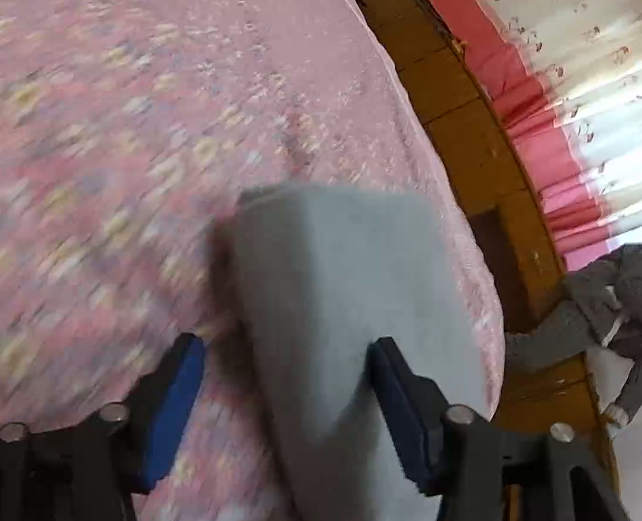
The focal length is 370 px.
Is pixel column 454, row 188 nearer the camera than pixel column 552, row 371, or is it the reverse? -> Pixel column 552, row 371
Find the distance between pixel column 498, row 132 and the camera. Report lengths in feet. -> Approx. 5.4 feet
What's the range from the camera to pixel column 518, row 169 in feet? -> Approx. 5.3 feet
